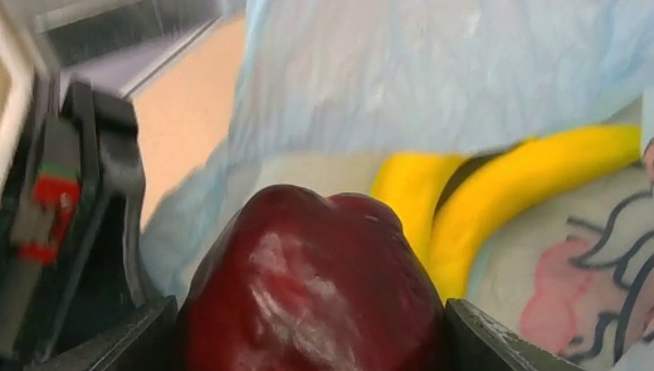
The point at (404, 189) lies at roughly 277 mm from the camera.
Of the point at (44, 33) and the point at (126, 237), the camera is closer to the point at (44, 33).
Seen from the camera, the point at (317, 291) lies at a depth of 110 mm.
Depth-wise, of the point at (20, 354) and the point at (107, 10), the nearer is the point at (107, 10).
